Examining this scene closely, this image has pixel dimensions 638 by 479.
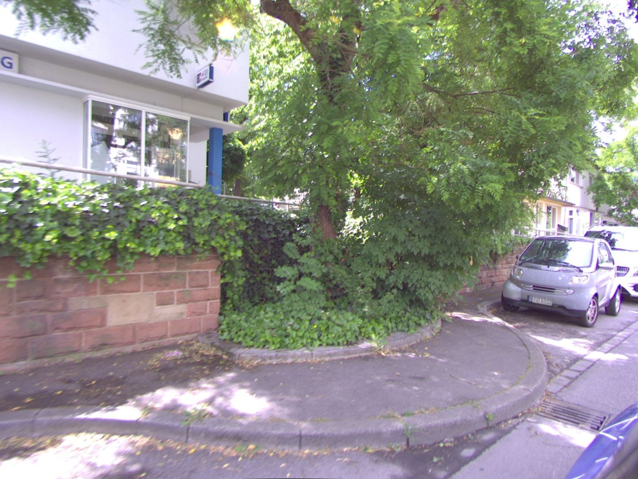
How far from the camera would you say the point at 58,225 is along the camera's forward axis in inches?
131

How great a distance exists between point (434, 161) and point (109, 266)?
3.47 m

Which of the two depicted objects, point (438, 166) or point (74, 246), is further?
point (438, 166)

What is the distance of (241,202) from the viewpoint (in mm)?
6106

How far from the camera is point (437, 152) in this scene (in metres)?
4.36

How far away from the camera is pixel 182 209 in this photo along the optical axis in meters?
4.24

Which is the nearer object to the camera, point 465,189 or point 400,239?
point 465,189

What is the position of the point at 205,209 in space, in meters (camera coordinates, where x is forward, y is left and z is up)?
(4.42, 1.29, 0.33)

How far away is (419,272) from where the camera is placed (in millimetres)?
5258

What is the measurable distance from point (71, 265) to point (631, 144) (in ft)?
104

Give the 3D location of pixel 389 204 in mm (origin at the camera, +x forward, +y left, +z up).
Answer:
(5414, -943, 454)

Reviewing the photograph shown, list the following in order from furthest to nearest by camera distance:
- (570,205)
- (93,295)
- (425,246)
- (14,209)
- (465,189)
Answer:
(570,205), (425,246), (465,189), (93,295), (14,209)

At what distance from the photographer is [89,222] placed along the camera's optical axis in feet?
11.7

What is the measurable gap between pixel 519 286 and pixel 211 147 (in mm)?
8616

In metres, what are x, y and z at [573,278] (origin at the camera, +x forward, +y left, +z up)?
(7.34, -4.50, -0.66)

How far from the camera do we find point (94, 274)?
3.54 m

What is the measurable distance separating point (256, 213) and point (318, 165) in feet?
6.09

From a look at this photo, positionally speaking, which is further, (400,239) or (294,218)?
(294,218)

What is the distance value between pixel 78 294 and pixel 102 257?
41cm

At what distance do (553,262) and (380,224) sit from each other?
4.25 metres

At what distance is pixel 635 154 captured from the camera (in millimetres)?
25220

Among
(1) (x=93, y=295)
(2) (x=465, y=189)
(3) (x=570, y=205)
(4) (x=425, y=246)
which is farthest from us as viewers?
(3) (x=570, y=205)

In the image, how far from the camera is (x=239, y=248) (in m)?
4.96
